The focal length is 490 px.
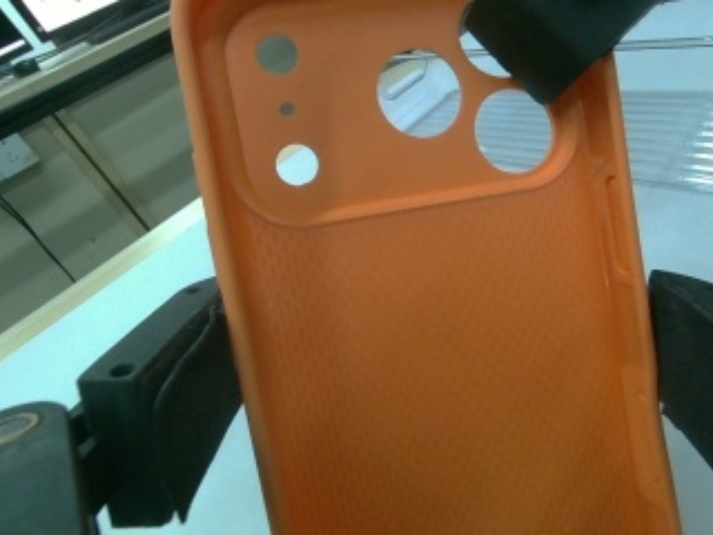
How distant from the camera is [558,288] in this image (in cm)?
8.3

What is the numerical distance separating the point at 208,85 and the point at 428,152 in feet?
0.12

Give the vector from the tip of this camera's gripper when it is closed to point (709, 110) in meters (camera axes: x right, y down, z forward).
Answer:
(0.183, -0.098, 0.147)

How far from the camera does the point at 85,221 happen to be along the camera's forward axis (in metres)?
1.37

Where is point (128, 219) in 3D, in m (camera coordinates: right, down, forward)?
(-0.652, -0.138, 1.446)

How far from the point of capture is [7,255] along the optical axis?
127.3 cm

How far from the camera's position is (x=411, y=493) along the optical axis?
0.08 m

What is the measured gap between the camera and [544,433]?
84mm

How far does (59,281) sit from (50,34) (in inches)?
29.11

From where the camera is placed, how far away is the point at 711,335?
66 mm

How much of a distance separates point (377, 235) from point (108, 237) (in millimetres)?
1514

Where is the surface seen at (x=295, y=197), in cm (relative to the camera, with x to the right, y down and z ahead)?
(-1.0, -1.1, 8.0)

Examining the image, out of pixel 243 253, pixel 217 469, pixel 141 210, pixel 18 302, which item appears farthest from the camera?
pixel 141 210

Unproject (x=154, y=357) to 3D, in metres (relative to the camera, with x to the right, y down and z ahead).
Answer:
(-0.026, 0.012, 0.065)

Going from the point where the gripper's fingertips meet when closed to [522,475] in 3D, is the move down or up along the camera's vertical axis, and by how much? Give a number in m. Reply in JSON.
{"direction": "down", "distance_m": 0.030}

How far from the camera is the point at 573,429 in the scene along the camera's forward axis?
0.274ft

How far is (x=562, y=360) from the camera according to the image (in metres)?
0.08

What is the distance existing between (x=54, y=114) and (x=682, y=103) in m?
1.41

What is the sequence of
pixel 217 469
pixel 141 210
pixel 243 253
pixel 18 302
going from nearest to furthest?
pixel 243 253 < pixel 217 469 < pixel 18 302 < pixel 141 210

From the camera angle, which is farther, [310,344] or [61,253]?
[61,253]

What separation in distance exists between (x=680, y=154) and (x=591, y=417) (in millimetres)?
221

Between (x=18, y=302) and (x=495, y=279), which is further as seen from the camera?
(x=18, y=302)

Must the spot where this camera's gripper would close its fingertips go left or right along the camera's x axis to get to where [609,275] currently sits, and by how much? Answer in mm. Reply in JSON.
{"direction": "right", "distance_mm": 26}

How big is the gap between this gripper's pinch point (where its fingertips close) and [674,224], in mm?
162

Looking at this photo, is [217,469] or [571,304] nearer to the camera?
[571,304]

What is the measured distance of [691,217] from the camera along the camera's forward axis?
20.8 cm

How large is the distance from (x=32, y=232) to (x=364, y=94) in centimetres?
146.8
